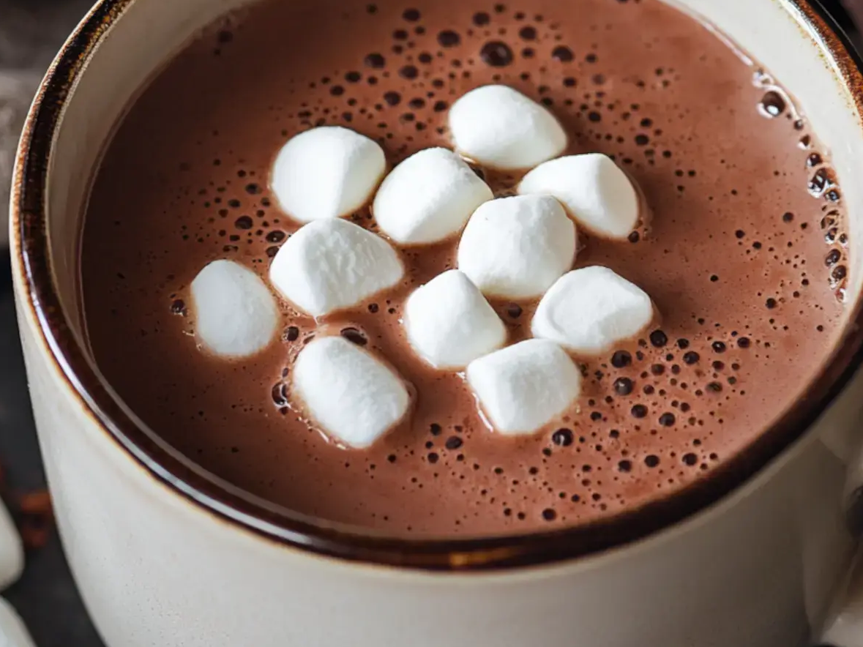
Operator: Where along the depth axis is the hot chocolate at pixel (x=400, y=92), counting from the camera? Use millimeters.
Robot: 267 mm.
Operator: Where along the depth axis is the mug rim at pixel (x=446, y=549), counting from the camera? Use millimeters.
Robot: 208 mm.
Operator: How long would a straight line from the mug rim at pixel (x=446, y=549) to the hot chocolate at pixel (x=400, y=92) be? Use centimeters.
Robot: 7.4 cm.
